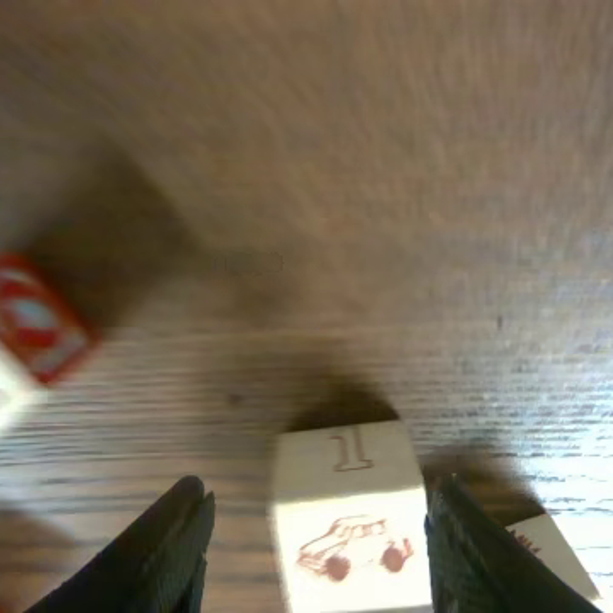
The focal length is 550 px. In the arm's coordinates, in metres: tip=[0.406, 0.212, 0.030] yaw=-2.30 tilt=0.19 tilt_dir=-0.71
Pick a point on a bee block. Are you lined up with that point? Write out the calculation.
Bee block: at (348, 501)
Spot straight below the gripper: (314, 472)
Error right in the image ≈ 0.006 m
Error up in the image ≈ -0.002 m
Image right, in the arm's axes = (cos(yaw), sin(yaw)) = (cos(-2.30), sin(-2.30)) = (-0.666, -0.746)
Image up, in the arm's axes = (-sin(yaw), cos(yaw)) = (0.746, -0.666)
Move = error right × image right + error up × image up = 0.006 × (-0.666, -0.746) + (-0.002) × (0.746, -0.666) = (-0.005, -0.003) m
Target = tip + move = (0.406, 0.212) + (-0.005, -0.003) = (0.401, 0.209) m
Distance to move = √((-0.005)² + (-0.003)²) = 0.006 m
Lined up (within 0.02 m)? 0.006 < 0.02, so yes
